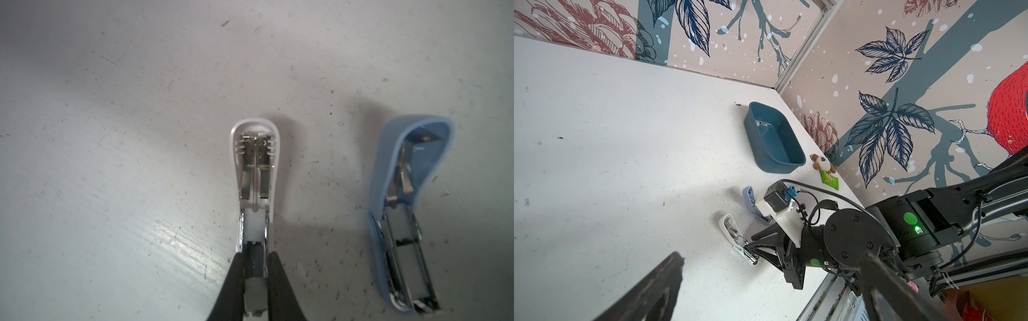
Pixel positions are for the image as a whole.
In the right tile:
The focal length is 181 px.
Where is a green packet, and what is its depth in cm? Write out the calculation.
Position in the image: (829, 180)
Edge pixels: (820, 175), (838, 184)
Apparent size = √((838 - 820)² + (184 - 175)²) = 20 px
Real size ≈ 7.9 cm
Depth = focal length · real size / apparent size = 181 · 7.9 / 20 = 71.5 cm
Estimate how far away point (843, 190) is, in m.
0.723
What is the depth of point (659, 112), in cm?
44.4
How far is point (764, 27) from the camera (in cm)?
70.7
